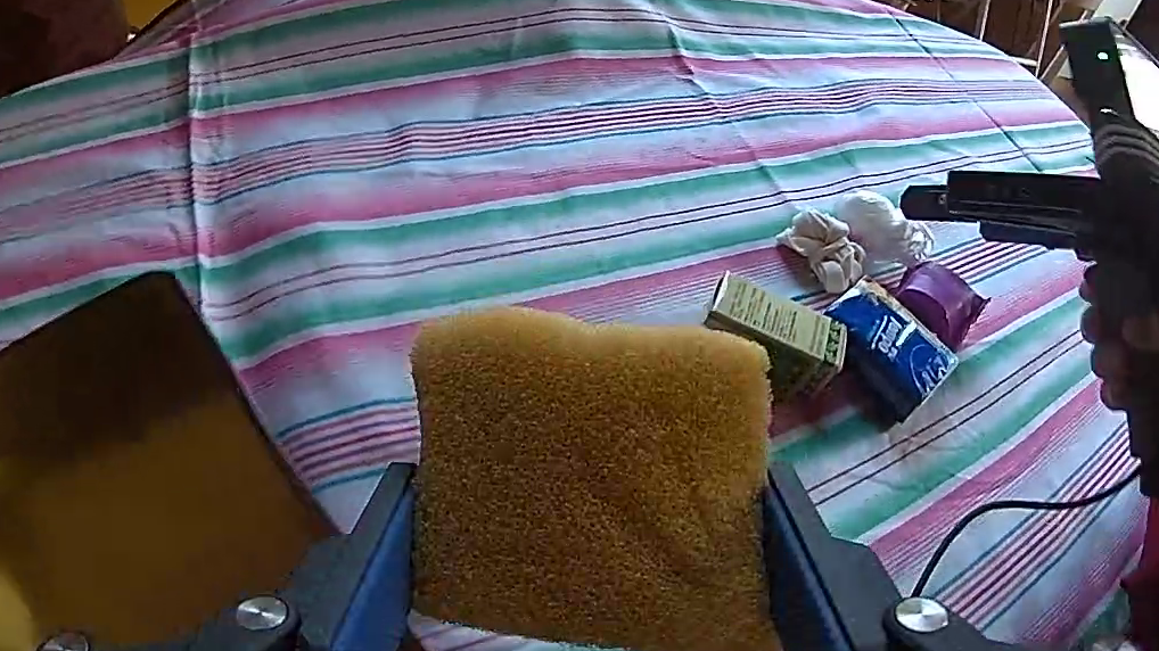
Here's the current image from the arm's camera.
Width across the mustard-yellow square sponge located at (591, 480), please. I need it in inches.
2.2 in
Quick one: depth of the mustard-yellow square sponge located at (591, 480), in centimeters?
10.5 cm
